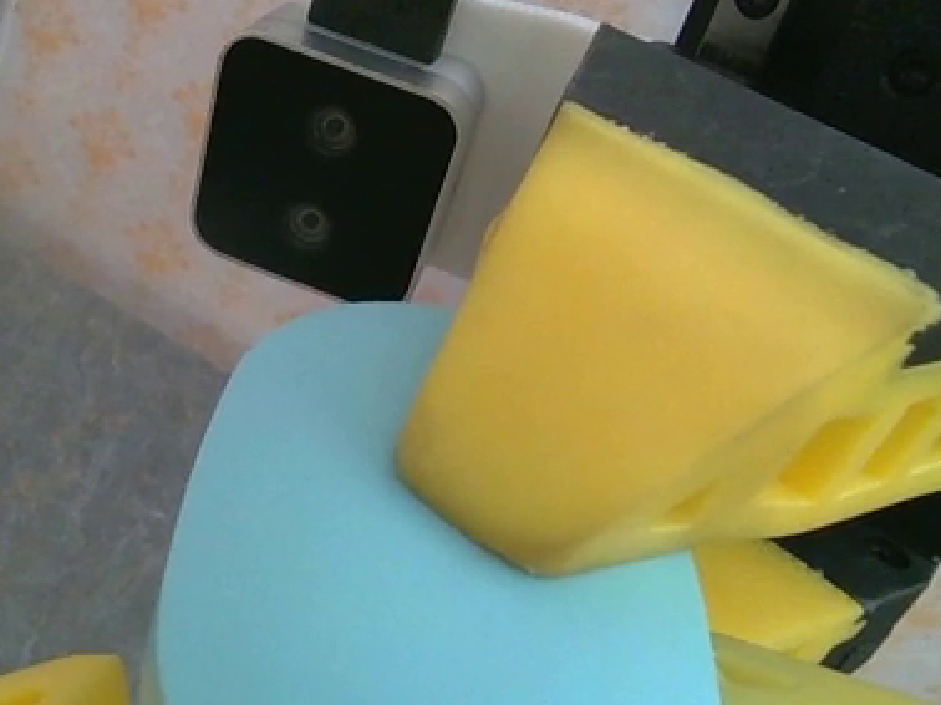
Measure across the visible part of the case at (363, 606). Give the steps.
Real size ≈ 4.2 cm
Edges: (158, 606), (703, 606)
Size in the image = 703 - 158 = 545 px
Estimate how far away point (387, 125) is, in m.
0.144
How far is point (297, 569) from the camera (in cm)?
7.3
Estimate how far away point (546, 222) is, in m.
0.079
